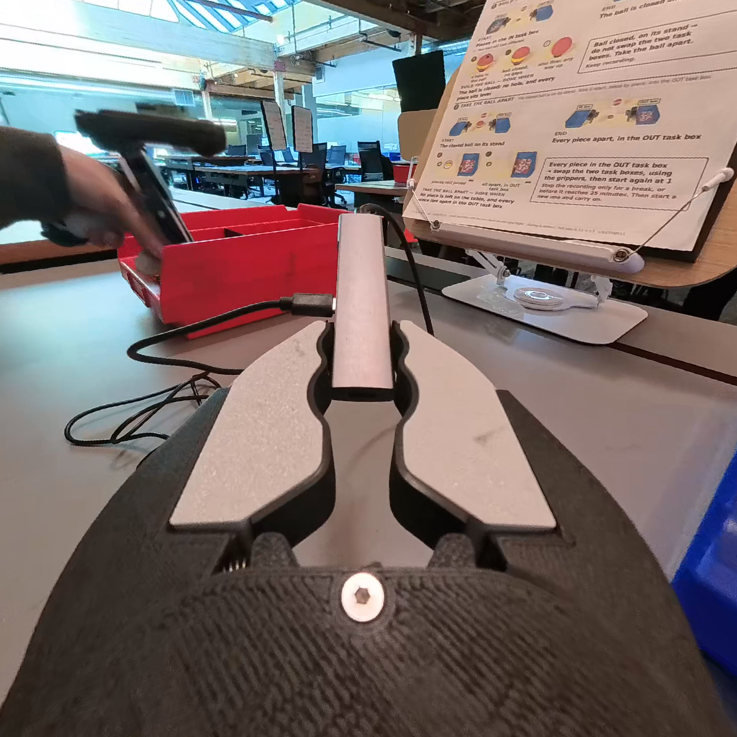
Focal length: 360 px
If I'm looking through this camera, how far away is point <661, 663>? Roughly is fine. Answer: 0.05 meters or so.
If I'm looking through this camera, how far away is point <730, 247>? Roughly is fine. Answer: 0.28 meters or so.
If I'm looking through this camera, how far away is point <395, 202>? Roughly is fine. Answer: 2.17 meters or so.
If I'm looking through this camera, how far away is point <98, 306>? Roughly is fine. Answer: 0.45 meters or so.
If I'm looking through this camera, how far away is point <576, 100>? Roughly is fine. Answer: 0.34 meters or so.
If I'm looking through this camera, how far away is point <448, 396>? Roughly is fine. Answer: 0.09 meters or so.
